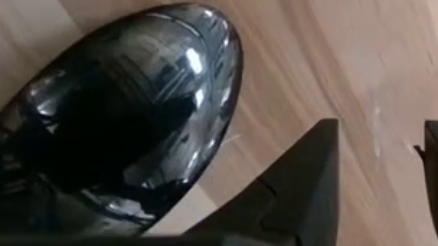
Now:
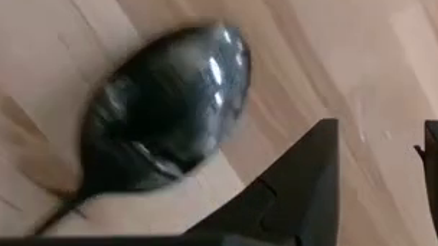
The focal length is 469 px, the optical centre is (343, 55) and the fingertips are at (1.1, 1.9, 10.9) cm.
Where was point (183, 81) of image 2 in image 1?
[144, 73]
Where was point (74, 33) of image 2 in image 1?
out of view
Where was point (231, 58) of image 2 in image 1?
[215, 45]
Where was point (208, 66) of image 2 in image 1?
[181, 55]
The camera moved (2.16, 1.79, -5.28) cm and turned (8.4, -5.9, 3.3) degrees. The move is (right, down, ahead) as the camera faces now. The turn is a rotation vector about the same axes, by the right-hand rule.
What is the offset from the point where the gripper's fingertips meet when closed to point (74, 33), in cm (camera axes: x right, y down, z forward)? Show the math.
In image 1: out of view, so can't triangulate
Depth: about 15.6 cm
Right of the camera: about -9.1 cm
Down from the camera: about -0.7 cm
Offset = (right, down, depth) - fingertips = (-9.1, -0.7, 15.6) - (1.1, 1.9, 10.9) = (-10.2, -2.6, 4.7) cm
Between the fingers? no
